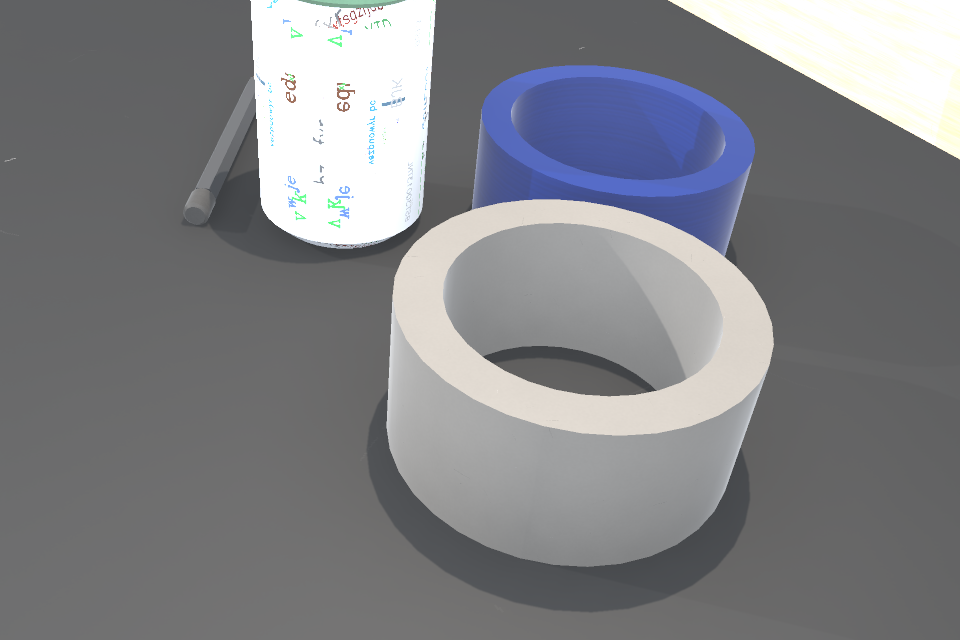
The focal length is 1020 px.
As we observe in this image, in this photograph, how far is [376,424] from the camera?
0.298m

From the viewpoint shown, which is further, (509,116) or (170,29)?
(170,29)

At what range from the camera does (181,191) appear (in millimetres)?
387

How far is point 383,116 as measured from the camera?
1.091 feet

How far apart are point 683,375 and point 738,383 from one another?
5.2cm

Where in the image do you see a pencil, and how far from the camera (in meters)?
(221, 158), 0.392 meters

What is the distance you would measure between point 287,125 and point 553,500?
0.525 feet

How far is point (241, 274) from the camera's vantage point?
349mm

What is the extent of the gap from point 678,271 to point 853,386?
8.2 centimetres

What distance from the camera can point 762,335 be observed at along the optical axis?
0.884 feet

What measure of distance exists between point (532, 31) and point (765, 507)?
330mm

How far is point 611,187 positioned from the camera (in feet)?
1.060

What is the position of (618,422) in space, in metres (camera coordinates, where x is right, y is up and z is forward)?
(0.032, -0.024, 0.238)

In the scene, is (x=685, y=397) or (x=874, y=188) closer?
(x=685, y=397)

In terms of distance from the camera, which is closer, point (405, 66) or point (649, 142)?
point (405, 66)

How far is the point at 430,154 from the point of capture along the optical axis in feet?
1.399

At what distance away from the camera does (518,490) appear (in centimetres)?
25.0

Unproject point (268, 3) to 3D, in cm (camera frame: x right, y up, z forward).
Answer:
(-6.6, 9.9, 31.6)
